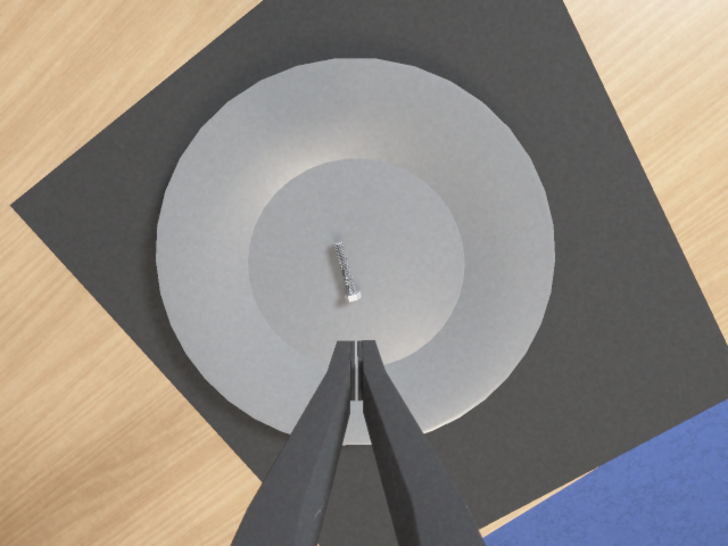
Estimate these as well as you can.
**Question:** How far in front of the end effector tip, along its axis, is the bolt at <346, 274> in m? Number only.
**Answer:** 0.118

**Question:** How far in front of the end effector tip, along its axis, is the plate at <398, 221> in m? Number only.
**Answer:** 0.124

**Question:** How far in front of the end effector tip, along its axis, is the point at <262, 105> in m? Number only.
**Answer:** 0.112

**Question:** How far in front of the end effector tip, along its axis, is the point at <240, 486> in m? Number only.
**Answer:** 0.134

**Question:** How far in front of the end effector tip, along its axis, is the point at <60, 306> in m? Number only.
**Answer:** 0.133

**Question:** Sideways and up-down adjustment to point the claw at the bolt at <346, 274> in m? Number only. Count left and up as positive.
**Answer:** (0.006, 0.001)

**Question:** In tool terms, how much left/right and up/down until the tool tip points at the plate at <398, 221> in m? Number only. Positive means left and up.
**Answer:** (-0.028, 0.035)

